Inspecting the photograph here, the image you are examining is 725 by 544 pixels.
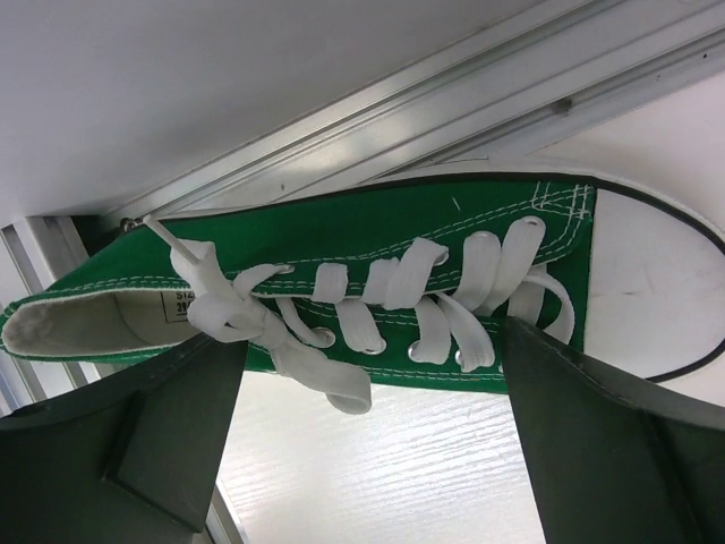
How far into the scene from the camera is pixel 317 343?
0.142 metres

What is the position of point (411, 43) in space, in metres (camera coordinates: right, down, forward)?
(0.020, -0.106, 0.204)

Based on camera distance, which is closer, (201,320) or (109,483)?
(109,483)

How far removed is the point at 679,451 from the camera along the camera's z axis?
0.061m

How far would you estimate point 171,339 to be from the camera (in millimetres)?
202

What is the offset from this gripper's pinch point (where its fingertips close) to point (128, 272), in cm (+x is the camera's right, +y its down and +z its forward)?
(-8.5, -1.9, 0.5)

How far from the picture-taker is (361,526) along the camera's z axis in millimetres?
226

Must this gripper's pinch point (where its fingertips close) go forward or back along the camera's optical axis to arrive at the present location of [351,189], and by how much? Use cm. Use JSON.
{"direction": "forward", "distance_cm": 2.4}

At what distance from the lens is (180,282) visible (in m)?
0.151

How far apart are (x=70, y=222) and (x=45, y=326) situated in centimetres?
11.7

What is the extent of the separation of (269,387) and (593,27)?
0.747 ft

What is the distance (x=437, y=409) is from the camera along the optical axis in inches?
8.21

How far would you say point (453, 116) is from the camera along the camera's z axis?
0.695ft

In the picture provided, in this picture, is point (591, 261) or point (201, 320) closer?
point (201, 320)

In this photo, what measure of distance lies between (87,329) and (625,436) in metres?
0.189

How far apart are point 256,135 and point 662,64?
7.64 inches

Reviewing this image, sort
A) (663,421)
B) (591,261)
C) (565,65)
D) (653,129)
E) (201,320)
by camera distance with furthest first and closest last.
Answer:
(565,65) > (653,129) > (591,261) > (201,320) > (663,421)

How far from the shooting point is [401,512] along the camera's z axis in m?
0.221

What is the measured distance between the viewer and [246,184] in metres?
0.249

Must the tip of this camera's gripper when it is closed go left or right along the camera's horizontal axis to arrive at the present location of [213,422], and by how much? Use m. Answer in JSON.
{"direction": "left", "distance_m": 0.043}

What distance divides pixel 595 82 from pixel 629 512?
0.582 feet

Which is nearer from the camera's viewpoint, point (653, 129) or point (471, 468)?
point (653, 129)

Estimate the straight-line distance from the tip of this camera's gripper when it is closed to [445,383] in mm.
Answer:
36

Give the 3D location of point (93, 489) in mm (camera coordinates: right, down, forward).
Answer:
(-44, 34, 70)

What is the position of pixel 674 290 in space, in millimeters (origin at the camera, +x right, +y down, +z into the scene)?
(103, 6, 147)

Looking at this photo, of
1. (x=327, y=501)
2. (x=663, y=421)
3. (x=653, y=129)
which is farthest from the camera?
(x=327, y=501)

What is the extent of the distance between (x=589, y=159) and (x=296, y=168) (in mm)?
144
